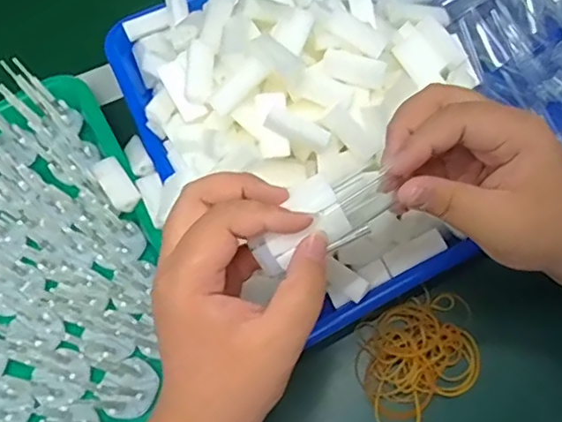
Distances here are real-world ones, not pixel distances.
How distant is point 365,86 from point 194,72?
0.126 meters

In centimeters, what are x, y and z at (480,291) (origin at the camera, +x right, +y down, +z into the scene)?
(14.7, 6.0, 39.8)

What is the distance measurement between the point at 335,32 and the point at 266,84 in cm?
6.4

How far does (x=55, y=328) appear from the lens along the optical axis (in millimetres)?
420

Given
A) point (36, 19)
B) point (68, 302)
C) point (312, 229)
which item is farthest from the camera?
point (36, 19)

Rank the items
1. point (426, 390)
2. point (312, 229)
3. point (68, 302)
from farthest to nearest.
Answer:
1. point (68, 302)
2. point (426, 390)
3. point (312, 229)

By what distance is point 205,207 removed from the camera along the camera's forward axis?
0.309m

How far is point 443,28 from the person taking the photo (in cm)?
41.1

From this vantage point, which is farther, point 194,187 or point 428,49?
point 428,49

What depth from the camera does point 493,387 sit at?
40.6 cm

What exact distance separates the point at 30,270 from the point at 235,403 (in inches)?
8.65

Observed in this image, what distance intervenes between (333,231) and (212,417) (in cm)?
11.2

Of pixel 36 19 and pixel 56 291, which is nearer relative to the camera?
pixel 56 291

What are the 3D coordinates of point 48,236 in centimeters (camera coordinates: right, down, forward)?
(-17.3, 1.8, 44.5)

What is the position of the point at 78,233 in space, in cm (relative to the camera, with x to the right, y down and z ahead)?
(-15.1, 1.6, 44.3)

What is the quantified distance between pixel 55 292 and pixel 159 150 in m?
0.128

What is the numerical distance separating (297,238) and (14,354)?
0.767 ft

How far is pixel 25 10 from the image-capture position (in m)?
0.688

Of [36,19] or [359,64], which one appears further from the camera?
[36,19]

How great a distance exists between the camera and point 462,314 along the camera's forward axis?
0.408 m

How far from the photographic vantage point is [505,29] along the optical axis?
44.5 centimetres

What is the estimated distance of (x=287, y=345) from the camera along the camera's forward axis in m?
0.292

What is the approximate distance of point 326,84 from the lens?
1.298 feet
